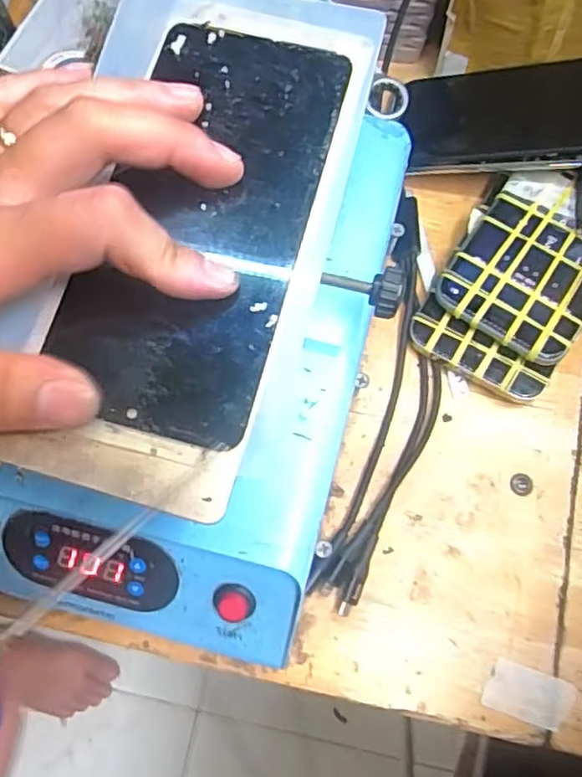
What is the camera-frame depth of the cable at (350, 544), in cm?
33.0
